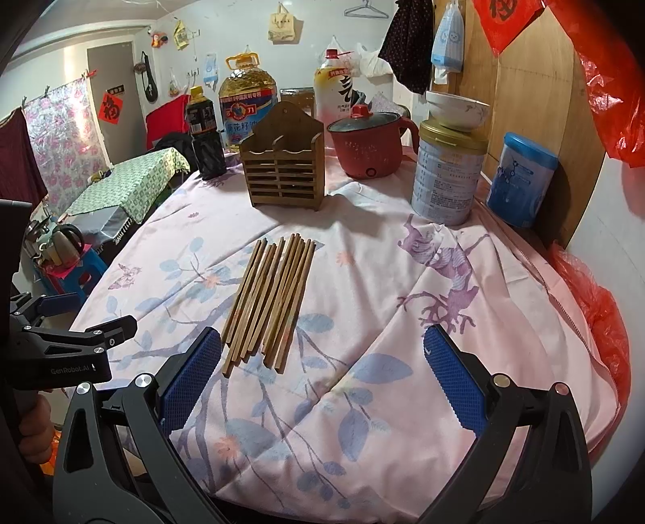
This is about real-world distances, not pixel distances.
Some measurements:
<question>How far does the spot at pixel column 404, row 108 sit from the spot at pixel column 484, row 346? No need to be exact.</question>
<answer>110 cm</answer>
<question>What's the 3D distance the spot at pixel column 266, row 222 to the spot at pixel column 280, row 63? No need to be exact.</question>
<answer>247 cm</answer>
<question>Figure out whether the spot at pixel column 331, row 230 or the spot at pixel column 404, row 108 is nearer the camera.</question>
<answer>the spot at pixel column 331, row 230</answer>
